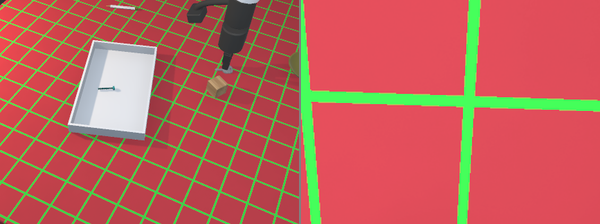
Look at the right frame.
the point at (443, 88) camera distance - 12.8 cm
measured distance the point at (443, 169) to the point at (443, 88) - 2.9 cm
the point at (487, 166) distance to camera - 13.3 cm
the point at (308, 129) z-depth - 12.8 cm
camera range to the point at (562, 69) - 12.8 cm
